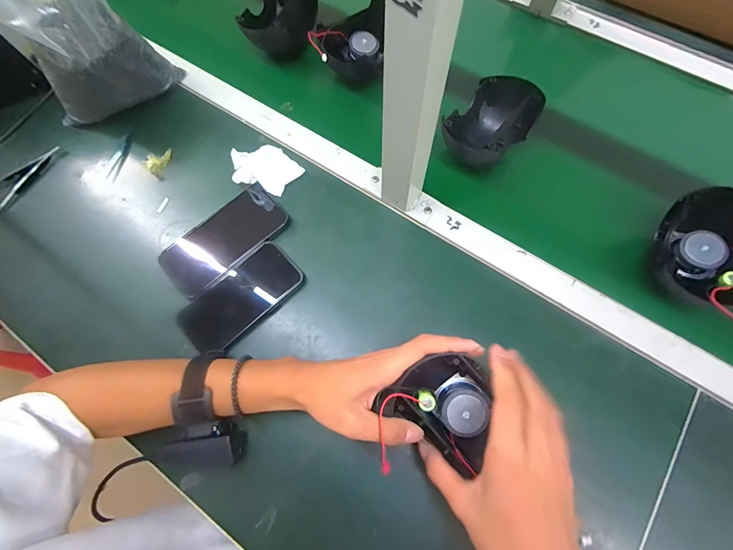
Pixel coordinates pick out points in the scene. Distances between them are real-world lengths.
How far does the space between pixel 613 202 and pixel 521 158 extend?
0.515ft

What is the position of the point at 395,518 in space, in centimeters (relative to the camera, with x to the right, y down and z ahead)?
(2.9, 24.1, 33.9)

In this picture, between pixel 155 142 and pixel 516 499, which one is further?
pixel 155 142

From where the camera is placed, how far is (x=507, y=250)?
433mm

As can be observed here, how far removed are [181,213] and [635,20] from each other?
2.562 ft

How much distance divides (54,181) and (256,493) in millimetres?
501

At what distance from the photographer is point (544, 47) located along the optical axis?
0.66 metres

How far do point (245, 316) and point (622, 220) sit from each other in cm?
56.2

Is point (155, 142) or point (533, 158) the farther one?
point (533, 158)

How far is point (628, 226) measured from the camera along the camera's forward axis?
51.9 cm

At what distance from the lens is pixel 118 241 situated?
443 mm

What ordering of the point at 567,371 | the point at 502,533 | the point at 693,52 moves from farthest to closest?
the point at 693,52 → the point at 567,371 → the point at 502,533

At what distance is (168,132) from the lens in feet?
1.64

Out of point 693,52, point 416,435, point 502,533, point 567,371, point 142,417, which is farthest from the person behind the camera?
point 693,52

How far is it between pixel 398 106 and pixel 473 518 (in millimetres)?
341

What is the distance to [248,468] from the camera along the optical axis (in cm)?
35.7

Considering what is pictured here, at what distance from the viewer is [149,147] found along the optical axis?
1.612 ft

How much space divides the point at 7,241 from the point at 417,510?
1.980 feet

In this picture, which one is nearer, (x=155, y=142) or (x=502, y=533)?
(x=502, y=533)

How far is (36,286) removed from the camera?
43.0 centimetres

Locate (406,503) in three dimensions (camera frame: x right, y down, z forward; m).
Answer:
(0.040, 0.229, 0.343)

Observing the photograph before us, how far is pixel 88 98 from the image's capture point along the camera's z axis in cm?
45.5

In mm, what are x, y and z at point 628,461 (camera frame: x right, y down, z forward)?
(273, 194, 357)
